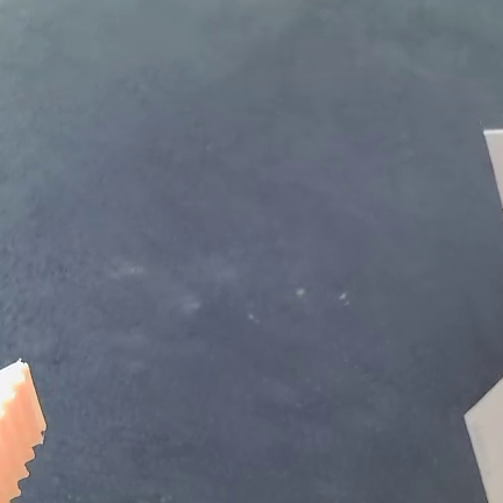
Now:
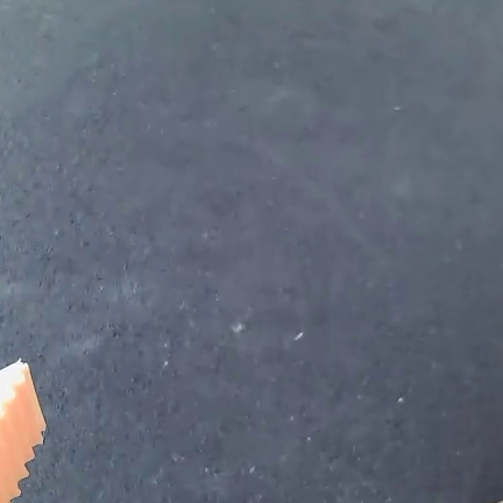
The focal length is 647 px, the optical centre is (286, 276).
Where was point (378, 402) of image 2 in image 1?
[403, 344]
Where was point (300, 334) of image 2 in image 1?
[347, 300]
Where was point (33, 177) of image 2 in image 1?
[149, 199]
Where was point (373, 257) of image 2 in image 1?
[394, 250]
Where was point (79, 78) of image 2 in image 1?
[176, 131]
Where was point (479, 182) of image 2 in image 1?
[470, 198]
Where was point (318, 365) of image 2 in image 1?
[359, 319]
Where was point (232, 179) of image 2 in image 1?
[294, 200]
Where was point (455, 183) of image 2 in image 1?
[453, 199]
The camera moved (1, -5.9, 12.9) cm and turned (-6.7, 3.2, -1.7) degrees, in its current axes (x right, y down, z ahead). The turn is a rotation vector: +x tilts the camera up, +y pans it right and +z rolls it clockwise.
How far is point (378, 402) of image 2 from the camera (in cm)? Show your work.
Same point in image 1: (403, 344)
Lens distortion: small
Without the rotation = (403, 344) rotated by (6.7, -3.2, 1.7) degrees = (365, 271)
Shift in y = 271 - 402 = -131 px
Pixels from centre = 271 - 276 = -5 px
Depth = (focal length × move down - pixels from centre × move ahead) / shift = (647 × (-5.9) - (-5) × 12.9) / (-131) = (-3817.3 - (-64.5)) / (-131) = -3752.8 / (-131) = 28.6 cm
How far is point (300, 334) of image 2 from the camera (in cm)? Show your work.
Same point in image 1: (347, 300)
Lens distortion: small
Without the rotation = (347, 300) rotated by (6.7, -3.2, 1.7) degrees = (311, 226)
Shift in y = 226 - 334 = -108 px
Pixels from centre = 226 - 276 = -50 px
Depth = (focal length × move down - pixels from centre × move ahead) / shift = (647 × (-5.9) - (-50) × 12.9) / (-108) = (-3817.3 - (-645)) / (-108) = -3172.3 / (-108) = 29.4 cm
